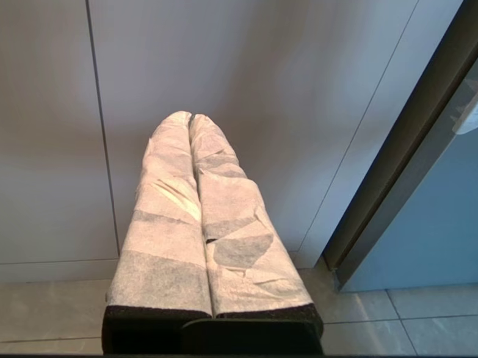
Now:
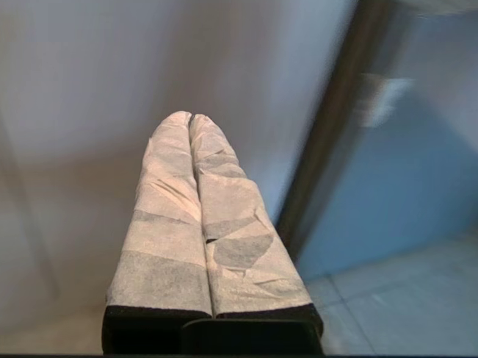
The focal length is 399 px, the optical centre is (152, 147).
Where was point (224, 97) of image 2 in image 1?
[305, 88]
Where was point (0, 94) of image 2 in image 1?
[103, 61]
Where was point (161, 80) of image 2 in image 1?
[247, 64]
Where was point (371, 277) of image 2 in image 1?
[435, 301]
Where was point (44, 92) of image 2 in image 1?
[141, 63]
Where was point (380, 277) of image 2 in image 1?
[445, 303]
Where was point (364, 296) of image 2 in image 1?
[424, 319]
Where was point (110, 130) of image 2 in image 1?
[193, 107]
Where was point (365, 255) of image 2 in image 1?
[431, 277]
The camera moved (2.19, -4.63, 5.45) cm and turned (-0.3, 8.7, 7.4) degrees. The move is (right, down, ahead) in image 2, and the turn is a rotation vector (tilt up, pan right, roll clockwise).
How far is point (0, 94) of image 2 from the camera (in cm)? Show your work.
Match in image 1: (103, 61)
Lens distortion: small
Without the rotation = (103, 61) rotated by (0.3, -8.7, -7.4) degrees = (29, 67)
Parallax in x = 29 − 0 = 29 px
Pixels from centre = 29 − 152 = -123 px
Depth = (focal length × move right − pixels from centre × move ahead) / parallax = (399 × 2.19 − (-123) × 5.45) / 29 = (873.81 − (-670.35)) / 29 = 1544.16 / 29 = 53.2 cm
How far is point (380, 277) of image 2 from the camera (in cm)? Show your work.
Match in image 1: (445, 303)
Lens distortion: small
Without the rotation = (445, 303) rotated by (0.3, -8.7, -7.4) degrees = (375, 255)
Parallax in y = 255 − 277 = -22 px
Pixels from centre = 255 − 147 = 108 px
Depth = (focal length × move down − pixels from centre × move ahead) / parallax = (399 × (-4.63) − 108 × 5.45) / (-22) = (-1847.37 − 588.6) / (-22) = -2435.97 / (-22) = 110.7 cm
